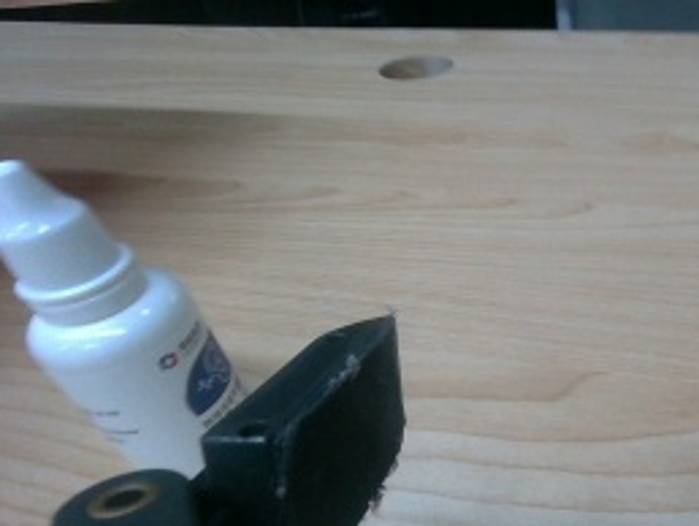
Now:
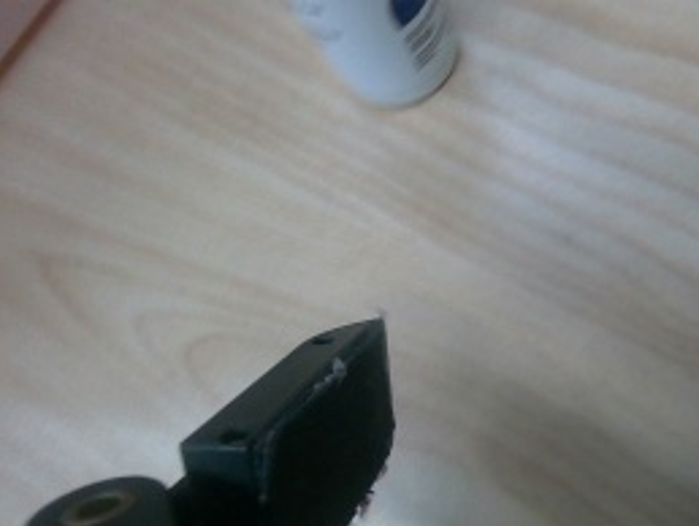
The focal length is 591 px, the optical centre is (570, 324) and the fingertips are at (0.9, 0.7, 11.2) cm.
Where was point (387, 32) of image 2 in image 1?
[186, 419]
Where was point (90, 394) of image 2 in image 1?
out of view
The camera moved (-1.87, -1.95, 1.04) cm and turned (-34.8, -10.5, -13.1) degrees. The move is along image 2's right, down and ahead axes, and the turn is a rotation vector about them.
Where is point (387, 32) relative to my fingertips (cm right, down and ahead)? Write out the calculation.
Match in image 1: (186, 419)
Lens distortion: small
Corrected for the turn = (186, 419) rotated by (34.8, 10.5, 13.1) degrees = (318, -34)
Shift in x = 318 − 387 = -69 px
Pixels from centre = 318 − 570 = -252 px
Depth = (focal length × move right − pixels from centre × move ahead) ÷ shift = (591 × (-1.87) − (-252) × 1.04) ÷ (-69) = (-1105.17 − (-262.08)) ÷ (-69) = -843.09 ÷ (-69) = 12.2 cm
Right of the camera = (x − centre x) × depth ÷ focal length = (387 − 570) × 12.2 ÷ 591 = -3.8 cm
Down from the camera = (y − centre y) × depth ÷ focal length = (32 − 324) × 12.2 ÷ 591 = -6.0 cm
Offset = (right, down, depth) − fingertips = (-3.8, -6.0, 12.2) − (0.9, 0.7, 11.2) = (-4.7, -6.7, 1.0) cm
Would the fingertips close on that exact spot? no
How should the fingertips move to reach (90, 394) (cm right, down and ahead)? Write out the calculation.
Match in image 1: out of view, so can't triangulate
Depth by eye ≈ 13.1 cm
Right of the camera ≈ -10.8 cm
Down from the camera ≈ 1.6 cm
Offset = (right, down, depth) − fingertips = (-10.8, 1.6, 13.1) − (0.9, 0.7, 11.2) = (-11.7, 0.9, 1.9) cm
Would the fingertips close on that exact spot? no
